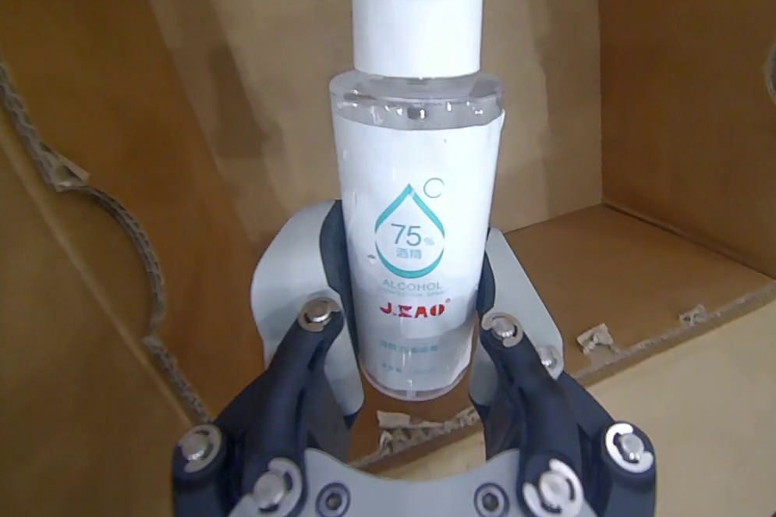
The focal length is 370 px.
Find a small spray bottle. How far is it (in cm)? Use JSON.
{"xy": [418, 122], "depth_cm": 8.0}
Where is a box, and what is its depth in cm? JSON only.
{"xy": [706, 33], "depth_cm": 19.9}
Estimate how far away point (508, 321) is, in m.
0.093
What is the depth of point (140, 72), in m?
0.158
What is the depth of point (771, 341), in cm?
19.3
